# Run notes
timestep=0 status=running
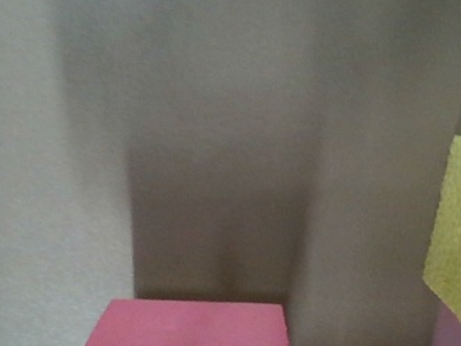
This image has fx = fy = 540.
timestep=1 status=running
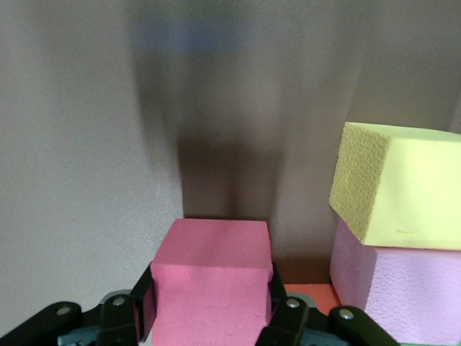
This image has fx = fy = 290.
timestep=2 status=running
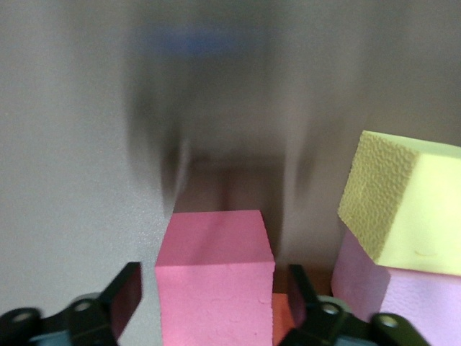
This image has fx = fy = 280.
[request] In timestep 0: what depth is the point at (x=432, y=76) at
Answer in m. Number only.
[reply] 0.200
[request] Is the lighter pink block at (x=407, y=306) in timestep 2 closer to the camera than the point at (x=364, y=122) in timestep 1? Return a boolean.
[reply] true
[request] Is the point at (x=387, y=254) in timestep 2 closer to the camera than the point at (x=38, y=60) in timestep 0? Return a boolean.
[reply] true
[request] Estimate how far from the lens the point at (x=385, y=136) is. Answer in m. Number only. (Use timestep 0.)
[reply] 0.204
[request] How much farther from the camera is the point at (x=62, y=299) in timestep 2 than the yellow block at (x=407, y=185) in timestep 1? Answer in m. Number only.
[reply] 0.061
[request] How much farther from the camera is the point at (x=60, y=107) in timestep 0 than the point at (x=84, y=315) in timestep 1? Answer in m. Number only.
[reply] 0.081
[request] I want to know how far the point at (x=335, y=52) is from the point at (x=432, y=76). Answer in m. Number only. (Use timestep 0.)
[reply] 0.037
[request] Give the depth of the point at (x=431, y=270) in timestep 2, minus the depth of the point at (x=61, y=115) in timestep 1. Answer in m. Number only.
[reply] -0.036
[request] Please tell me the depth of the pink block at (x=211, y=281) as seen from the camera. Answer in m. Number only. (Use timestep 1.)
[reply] 0.134
